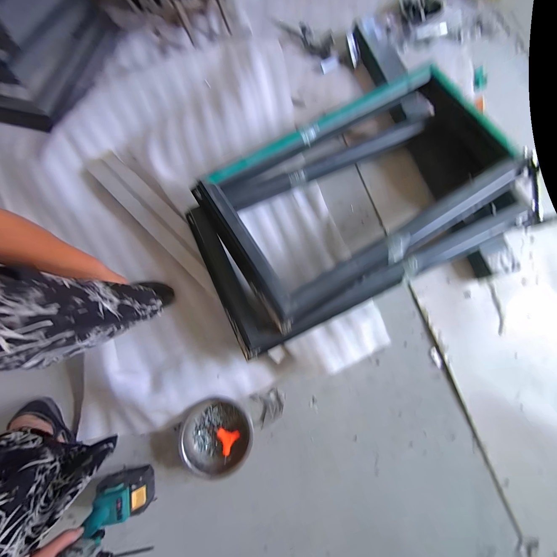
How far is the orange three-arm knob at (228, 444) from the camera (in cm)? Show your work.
Edges: (225, 429), (225, 457)
True size ≈ 7.5 cm
Apparent size = 457 − 429 = 28 px
Focal length ≈ 240 px
Depth = focal length × true size / apparent size = 240 × 7.5 / 28 = 64.3 cm
